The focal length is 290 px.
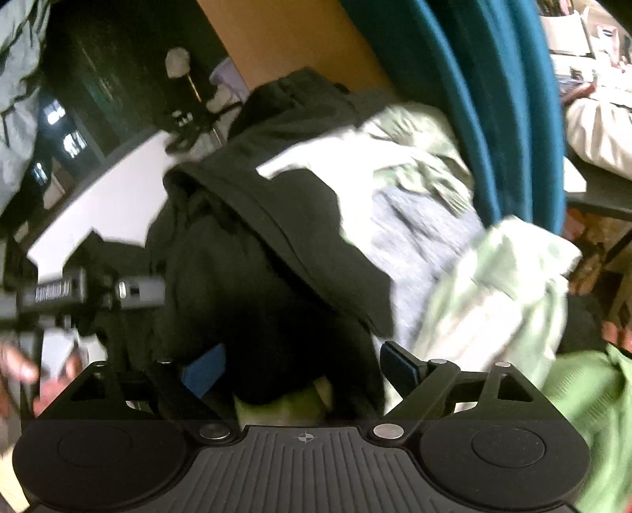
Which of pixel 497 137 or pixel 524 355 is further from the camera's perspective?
pixel 497 137

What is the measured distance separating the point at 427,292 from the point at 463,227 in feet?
0.213

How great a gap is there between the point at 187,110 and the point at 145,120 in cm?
38.3

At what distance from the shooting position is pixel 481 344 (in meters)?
0.157

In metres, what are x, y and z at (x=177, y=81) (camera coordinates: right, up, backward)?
(-0.629, 0.996, -1.167)

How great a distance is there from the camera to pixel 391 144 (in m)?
0.242

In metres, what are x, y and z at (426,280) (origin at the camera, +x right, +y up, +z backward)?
(0.095, -0.002, -0.215)

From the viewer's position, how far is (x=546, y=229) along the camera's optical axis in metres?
0.262

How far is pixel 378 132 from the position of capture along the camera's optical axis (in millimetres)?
246

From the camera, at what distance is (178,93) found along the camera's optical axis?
120.4 centimetres

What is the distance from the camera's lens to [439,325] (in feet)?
0.626

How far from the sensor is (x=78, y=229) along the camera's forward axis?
3.485ft

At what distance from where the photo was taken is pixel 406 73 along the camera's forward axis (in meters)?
0.212

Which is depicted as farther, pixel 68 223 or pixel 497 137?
pixel 68 223

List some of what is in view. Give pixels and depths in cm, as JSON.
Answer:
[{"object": "grey knit", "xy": [427, 229], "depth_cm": 22.1}]

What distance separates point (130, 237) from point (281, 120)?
49.55 inches

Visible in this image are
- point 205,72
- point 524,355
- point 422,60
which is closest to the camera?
point 524,355

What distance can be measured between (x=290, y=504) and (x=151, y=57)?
1.718 m
